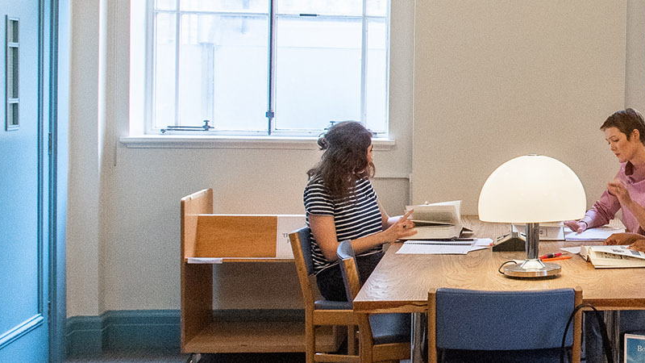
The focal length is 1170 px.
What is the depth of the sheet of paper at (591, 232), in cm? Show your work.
Endpoints: (565, 239), (624, 230)
Real span ≈ 24.4 cm
Span in pixels = √((624 − 565)² + (239 − 230)²) = 60 px
Distance = focal length × real span / span in pixels = 1170 × 24.4 / 60 = 475.8 cm
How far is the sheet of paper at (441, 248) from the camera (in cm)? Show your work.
Endpoints: (399, 248), (487, 248)
Real span ≈ 32.7 cm
Span in pixels = 487 − 399 = 88 px
Distance = focal length × real span / span in pixels = 1170 × 32.7 / 88 = 434.8 cm
